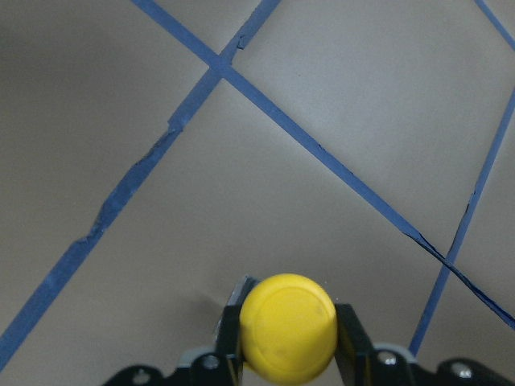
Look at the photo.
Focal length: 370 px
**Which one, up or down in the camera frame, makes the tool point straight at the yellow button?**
To face the yellow button head-on, the arm should shift in its camera frame up.

